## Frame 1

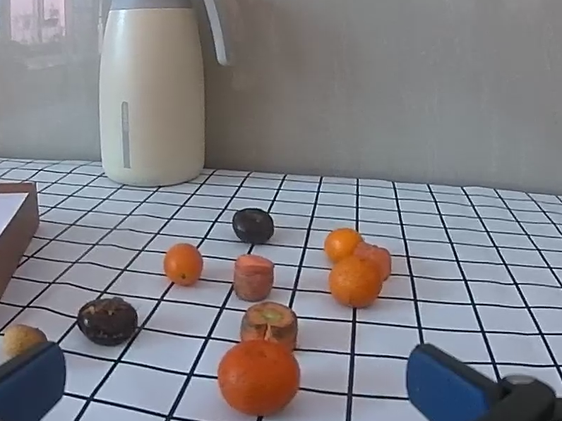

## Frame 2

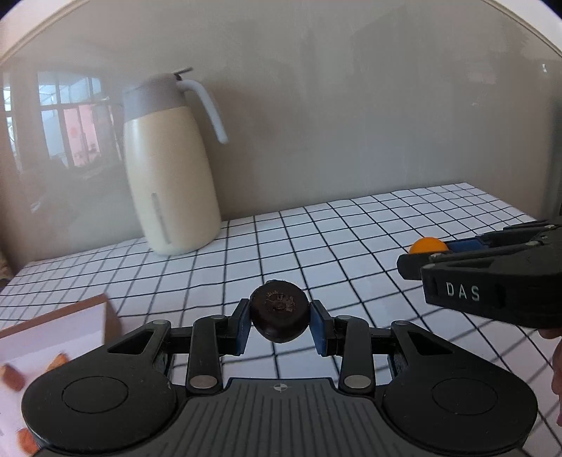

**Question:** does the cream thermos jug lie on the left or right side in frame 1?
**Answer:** Left.

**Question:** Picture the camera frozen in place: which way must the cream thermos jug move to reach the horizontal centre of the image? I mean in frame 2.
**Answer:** Right.

